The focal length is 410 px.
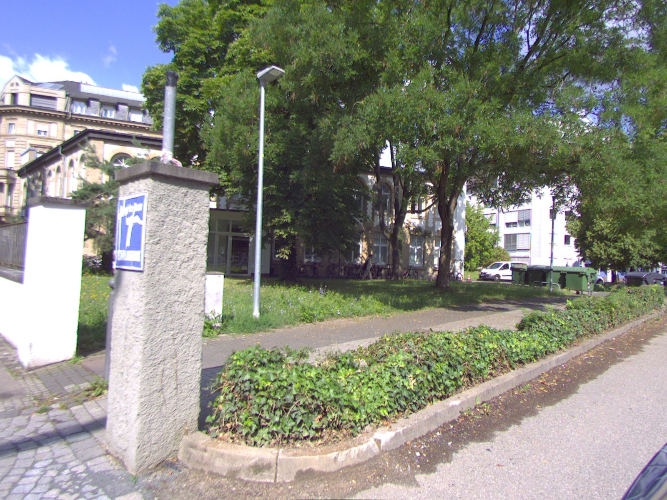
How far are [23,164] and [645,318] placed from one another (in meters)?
44.6

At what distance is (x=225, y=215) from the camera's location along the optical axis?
24.1m

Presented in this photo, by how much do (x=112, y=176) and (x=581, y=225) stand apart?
125 ft

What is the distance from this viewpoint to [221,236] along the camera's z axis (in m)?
26.0

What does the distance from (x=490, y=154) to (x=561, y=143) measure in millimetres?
1362

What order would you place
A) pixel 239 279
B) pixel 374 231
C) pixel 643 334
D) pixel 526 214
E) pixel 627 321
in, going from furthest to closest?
pixel 526 214, pixel 374 231, pixel 239 279, pixel 627 321, pixel 643 334

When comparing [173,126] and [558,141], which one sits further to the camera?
[558,141]

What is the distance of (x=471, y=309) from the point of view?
11.0m

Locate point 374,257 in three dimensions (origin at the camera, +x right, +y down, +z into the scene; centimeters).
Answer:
(297, 51, 2996)

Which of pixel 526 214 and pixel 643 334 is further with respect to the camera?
pixel 526 214

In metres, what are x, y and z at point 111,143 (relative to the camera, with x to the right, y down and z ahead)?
(-12.81, -5.89, 24.11)

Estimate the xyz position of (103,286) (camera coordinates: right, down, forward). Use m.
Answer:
(-7.49, 1.14, 13.65)

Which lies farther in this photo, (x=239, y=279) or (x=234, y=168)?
(x=239, y=279)

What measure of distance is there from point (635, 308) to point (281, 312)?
9249 mm

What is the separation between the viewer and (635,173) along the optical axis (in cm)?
1085

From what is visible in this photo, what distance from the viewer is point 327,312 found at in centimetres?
908

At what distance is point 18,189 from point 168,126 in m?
43.9

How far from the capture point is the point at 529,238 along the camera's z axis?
54.2 metres

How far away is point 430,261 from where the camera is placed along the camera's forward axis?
100 ft

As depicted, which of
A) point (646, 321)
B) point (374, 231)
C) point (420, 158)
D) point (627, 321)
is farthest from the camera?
point (374, 231)

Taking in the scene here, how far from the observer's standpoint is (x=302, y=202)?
13.7 metres

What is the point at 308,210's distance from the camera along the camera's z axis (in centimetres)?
1345

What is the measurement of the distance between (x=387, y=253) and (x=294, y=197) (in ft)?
55.4
